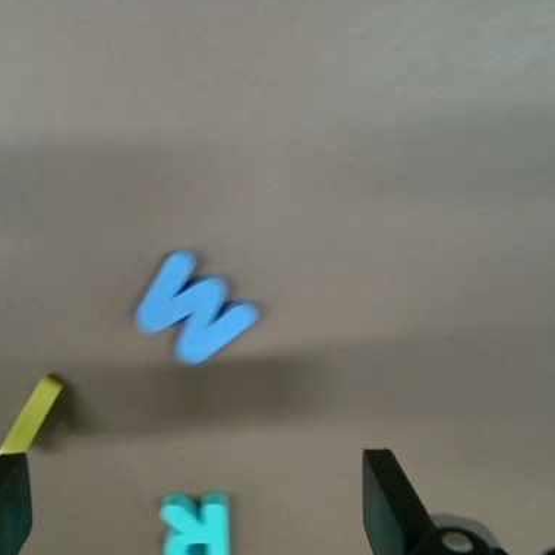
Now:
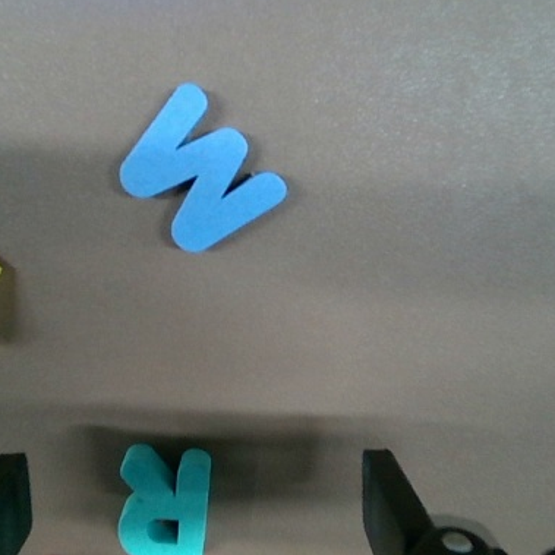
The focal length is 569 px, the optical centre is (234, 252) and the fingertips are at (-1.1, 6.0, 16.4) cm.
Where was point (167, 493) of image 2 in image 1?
[196, 525]
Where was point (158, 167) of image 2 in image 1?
[161, 312]
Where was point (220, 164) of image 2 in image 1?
[205, 304]
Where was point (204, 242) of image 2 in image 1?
[201, 356]
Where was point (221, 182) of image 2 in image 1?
[208, 316]
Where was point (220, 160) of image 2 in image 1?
[205, 301]
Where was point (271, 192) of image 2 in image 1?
[247, 316]
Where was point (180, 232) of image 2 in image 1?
[183, 351]
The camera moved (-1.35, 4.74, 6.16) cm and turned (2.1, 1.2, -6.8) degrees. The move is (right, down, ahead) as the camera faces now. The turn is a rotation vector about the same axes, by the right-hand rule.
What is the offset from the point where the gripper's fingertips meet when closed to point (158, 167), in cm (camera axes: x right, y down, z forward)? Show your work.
In image 1: (161, 312)
Lens distortion: small
Corrected for the turn = (161, 312) rotated by (-2.1, -1.2, 6.8) degrees = (141, 323)
Parallax in y = 323 − 167 = 156 px
Pixels from centre = 323 − 252 = 71 px
Depth = (focal length × move down − pixels from centre × move ahead) ÷ parallax = (569 × 4.74 − 71 × 6.16) ÷ 156 = (2697.06 − 437.36) ÷ 156 = 2259.7 ÷ 156 = 14.5 cm
Right of the camera = (x − centre x) × depth ÷ focal length = (158 − 234) × 14.5 ÷ 569 = -1.9 cm
Down from the camera = (y − centre y) × depth ÷ focal length = (167 − 252) × 14.5 ÷ 569 = -2.2 cm
Offset = (right, down, depth) − fingertips = (-1.9, -2.2, 14.5) − (-1.1, 6.0, 16.4) = (-0.8, -8.2, -1.9) cm
Between the fingers? no
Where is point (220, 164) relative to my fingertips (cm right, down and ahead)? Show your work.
In image 1: (205, 304)
Lens distortion: small
Corrected for the turn = (205, 304) rotated by (-2.1, -1.2, 6.8) degrees = (186, 321)
Parallax in y = 321 − 164 = 157 px
Pixels from centre = 321 − 252 = 69 px
Depth = (focal length × move down − pixels from centre × move ahead) ÷ parallax = (569 × 4.74 − 69 × 6.16) ÷ 157 = (2697.06 − 425.04) ÷ 157 = 2272.02 ÷ 157 = 14.5 cm
Right of the camera = (x − centre x) × depth ÷ focal length = (220 − 234) × 14.5 ÷ 569 = -0.4 cm
Down from the camera = (y − centre y) × depth ÷ focal length = (164 − 252) × 14.5 ÷ 569 = -2.2 cm
Offset = (right, down, depth) − fingertips = (-0.4, -2.2, 14.5) − (-1.1, 6.0, 16.4) = (0.7, -8.2, -1.9) cm
Between the fingers? no
